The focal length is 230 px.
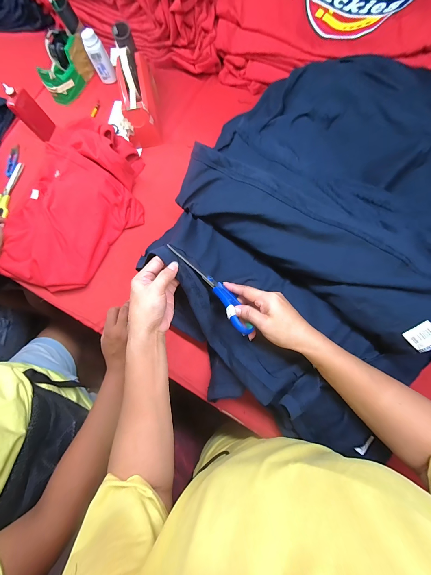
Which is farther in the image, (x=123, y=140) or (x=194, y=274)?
(x=123, y=140)

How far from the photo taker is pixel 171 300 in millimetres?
368

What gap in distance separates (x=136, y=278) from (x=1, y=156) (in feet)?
2.14

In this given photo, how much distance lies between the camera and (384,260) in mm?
304

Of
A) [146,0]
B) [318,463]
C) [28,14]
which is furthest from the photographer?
[28,14]

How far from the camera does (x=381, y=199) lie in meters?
0.37

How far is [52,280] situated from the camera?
0.50m

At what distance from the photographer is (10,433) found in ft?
1.11

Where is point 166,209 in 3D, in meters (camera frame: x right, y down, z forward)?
(-0.116, -0.183, 0.549)

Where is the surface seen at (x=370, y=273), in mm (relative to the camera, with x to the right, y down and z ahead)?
(205, -18, 310)

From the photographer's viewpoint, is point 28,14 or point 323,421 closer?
point 323,421

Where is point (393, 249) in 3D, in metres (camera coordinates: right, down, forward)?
(0.231, -0.050, 0.304)

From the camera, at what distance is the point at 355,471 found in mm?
235

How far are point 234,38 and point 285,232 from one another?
51.0 centimetres

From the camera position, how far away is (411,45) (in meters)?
0.41

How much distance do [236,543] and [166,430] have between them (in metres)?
0.16

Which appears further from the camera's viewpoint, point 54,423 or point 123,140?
point 123,140

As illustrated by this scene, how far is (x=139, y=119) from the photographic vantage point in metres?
0.52

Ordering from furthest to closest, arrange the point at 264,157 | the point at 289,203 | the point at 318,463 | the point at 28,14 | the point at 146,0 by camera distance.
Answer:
the point at 28,14 > the point at 146,0 > the point at 264,157 > the point at 289,203 > the point at 318,463

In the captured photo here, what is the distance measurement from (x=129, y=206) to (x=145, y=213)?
0.04 metres

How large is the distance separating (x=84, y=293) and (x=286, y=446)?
1.552 feet

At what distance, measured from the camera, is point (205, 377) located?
0.44m

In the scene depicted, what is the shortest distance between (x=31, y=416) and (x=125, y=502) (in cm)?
24.3
